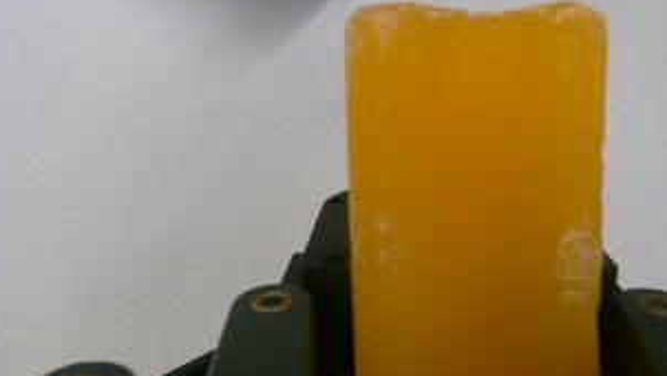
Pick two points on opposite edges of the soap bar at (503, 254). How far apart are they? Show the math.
Physical size ≈ 3.7 cm
Endpoints: (352, 254), (601, 254)
Size in the image = 601 - 352 = 249 px
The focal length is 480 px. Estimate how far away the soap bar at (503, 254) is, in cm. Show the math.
Distance = focal length · physical size / size in the image = 480 · 3.7 / 249 = 7.1 cm
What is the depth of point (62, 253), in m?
0.190
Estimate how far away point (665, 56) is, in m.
0.224
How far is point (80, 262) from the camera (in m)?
0.189
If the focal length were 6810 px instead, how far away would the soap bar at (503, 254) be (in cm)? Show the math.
Distance = focal length · physical size / size in the image = 6810 · 3.7 / 249 = 101.2 cm
